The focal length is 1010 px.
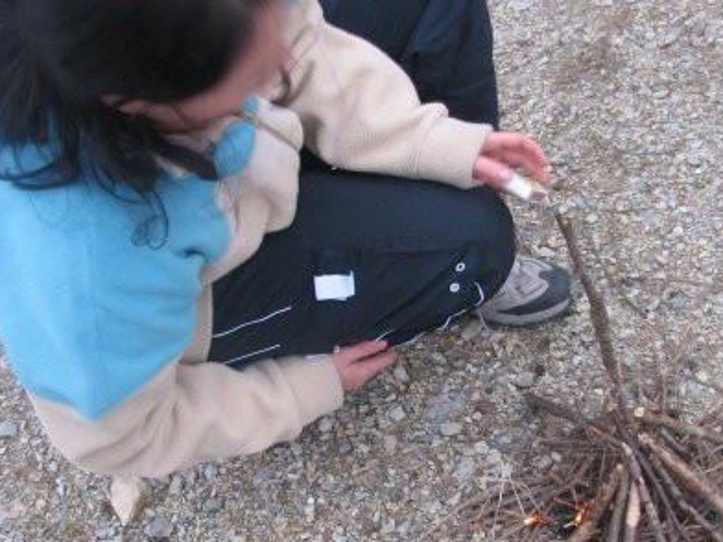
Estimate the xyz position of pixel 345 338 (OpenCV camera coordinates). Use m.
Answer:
(-0.03, 0.11, 1.70)

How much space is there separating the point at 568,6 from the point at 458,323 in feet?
3.35

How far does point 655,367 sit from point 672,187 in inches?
19.1

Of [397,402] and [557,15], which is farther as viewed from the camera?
[557,15]

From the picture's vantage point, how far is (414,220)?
1639 millimetres

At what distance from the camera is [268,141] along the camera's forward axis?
147cm

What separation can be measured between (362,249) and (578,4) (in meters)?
1.28

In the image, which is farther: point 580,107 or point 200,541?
point 580,107

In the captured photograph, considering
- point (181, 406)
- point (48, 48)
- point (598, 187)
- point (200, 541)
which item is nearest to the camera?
point (48, 48)

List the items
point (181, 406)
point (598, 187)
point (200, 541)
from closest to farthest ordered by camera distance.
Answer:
point (181, 406) → point (200, 541) → point (598, 187)

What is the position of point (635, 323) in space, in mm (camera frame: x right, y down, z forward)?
(525, 101, 1919)

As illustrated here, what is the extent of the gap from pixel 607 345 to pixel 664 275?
38 centimetres

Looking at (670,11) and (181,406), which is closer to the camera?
(181,406)

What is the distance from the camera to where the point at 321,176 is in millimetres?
1678

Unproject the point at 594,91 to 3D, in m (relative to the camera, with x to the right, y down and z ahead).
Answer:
(0.55, -0.42, 2.37)

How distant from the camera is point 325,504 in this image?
1804 mm

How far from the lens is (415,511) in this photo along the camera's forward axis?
176cm

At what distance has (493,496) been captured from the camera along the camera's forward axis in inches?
68.1

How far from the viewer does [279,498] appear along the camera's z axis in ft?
6.00

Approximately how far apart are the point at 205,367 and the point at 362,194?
0.38m

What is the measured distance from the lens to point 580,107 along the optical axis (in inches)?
92.3

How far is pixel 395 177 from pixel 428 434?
49 centimetres

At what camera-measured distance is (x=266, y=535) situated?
1.79 metres
